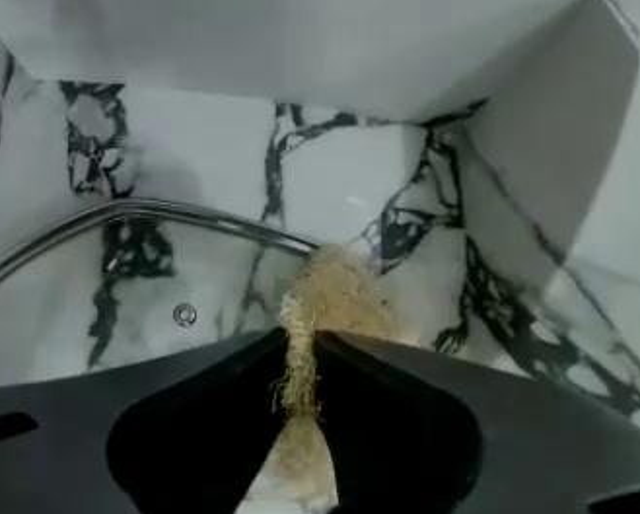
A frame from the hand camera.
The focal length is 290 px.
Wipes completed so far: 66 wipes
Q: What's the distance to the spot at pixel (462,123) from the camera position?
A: About 7.0 inches
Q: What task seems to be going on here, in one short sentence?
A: The gripper seems to be scrubbing or wiping with a bundle of tan fibres.
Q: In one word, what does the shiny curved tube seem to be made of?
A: Metal
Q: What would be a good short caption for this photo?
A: Gripper holding a fibrous bundle near a curved pipe
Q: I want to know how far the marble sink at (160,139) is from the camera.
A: About 5.9 inches
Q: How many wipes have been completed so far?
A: 66 wipes
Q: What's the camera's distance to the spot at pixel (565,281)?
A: About 4.2 inches
